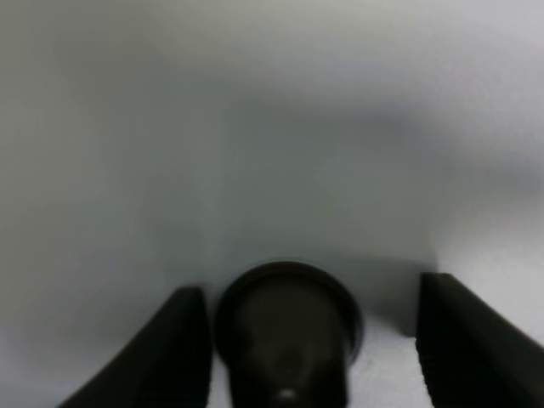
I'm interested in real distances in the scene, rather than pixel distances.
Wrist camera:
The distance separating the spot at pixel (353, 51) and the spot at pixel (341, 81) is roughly seven millimetres.
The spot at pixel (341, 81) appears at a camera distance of one hundred fourteen millimetres.
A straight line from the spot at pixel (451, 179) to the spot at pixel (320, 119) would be thirty-four millimetres long.
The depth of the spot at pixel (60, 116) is one hundred fourteen millimetres.
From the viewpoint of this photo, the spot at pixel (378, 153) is one hundred seventeen millimetres away.
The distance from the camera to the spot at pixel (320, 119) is one hundred fifteen millimetres.
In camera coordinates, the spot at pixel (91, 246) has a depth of one hundred twenty millimetres.
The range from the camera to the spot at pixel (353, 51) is one hundred thirteen millimetres.
